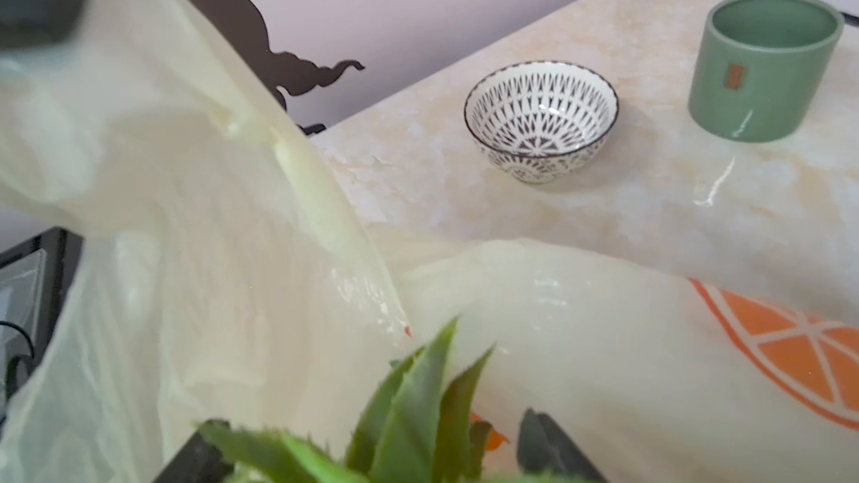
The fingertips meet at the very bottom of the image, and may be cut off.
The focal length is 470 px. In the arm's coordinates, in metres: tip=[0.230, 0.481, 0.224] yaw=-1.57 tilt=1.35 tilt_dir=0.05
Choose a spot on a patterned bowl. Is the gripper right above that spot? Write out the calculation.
Patterned bowl: at (539, 110)
Spot straight below the gripper: below the image
Gap right in the image ≈ 0.110 m
Gap up in the image ≈ 0.319 m
Image right, in the arm's axes = (cos(yaw), sin(yaw)) = (cos(-1.57), sin(-1.57)) = (0.001, -1.000)
Image up, in the arm's axes = (-sin(yaw), cos(yaw)) = (1.000, 0.001)
Move = gap right × image right + gap up × image up = 0.110 × (0.001, -1.000) + 0.319 × (1.000, 0.001) = (0.319, -0.110) m
New position = tip + move = (0.230, 0.481) + (0.319, -0.110) = (0.549, 0.371) m
Length of the move = √(0.319² + (-0.110)²) = 0.337 m
Lined up (within 0.02 m)? 0.337 ≥ 0.02, so no
